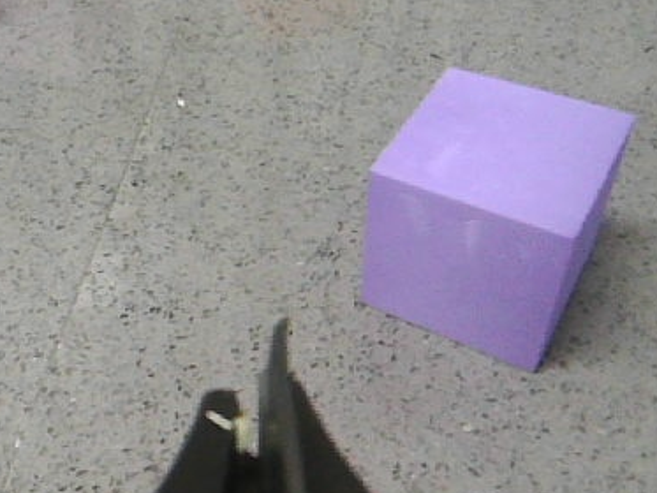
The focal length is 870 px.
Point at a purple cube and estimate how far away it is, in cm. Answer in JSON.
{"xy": [494, 182], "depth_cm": 24.4}
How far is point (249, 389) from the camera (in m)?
0.269
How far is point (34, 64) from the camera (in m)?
0.408
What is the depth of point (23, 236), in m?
0.324
